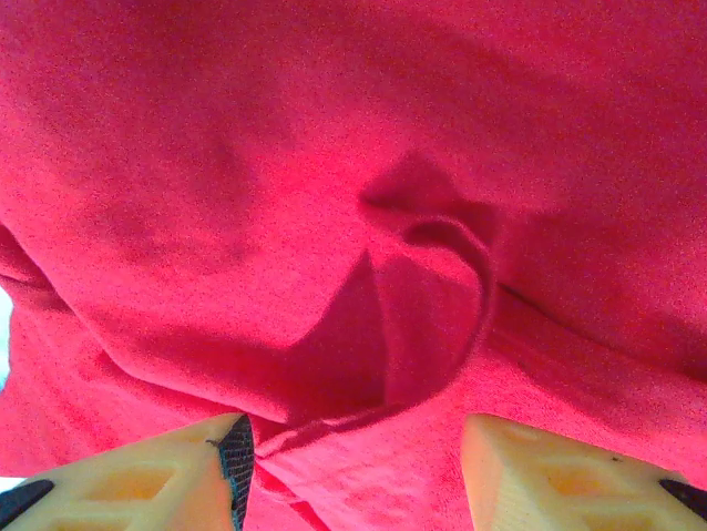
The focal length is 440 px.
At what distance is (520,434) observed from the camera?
0.254ft

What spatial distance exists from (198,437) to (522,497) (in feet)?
0.181

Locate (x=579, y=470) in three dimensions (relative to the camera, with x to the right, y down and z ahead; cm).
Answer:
(3.7, 3.3, 7.0)

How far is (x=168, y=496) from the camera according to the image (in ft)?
0.197

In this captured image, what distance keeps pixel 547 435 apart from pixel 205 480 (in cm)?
5.8

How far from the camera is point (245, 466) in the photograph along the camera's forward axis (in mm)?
88

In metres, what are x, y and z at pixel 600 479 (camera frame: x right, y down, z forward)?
(0.038, 0.033, 0.066)

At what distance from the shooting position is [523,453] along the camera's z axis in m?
0.071

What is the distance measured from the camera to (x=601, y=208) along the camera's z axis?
0.076 meters

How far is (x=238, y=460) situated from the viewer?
0.084 m

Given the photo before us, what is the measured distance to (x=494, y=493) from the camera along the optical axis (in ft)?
0.237

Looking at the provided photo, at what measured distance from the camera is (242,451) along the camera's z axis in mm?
87

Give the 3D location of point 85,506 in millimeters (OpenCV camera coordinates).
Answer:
(-36, 33, 58)

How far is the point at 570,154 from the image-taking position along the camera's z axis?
7.4cm
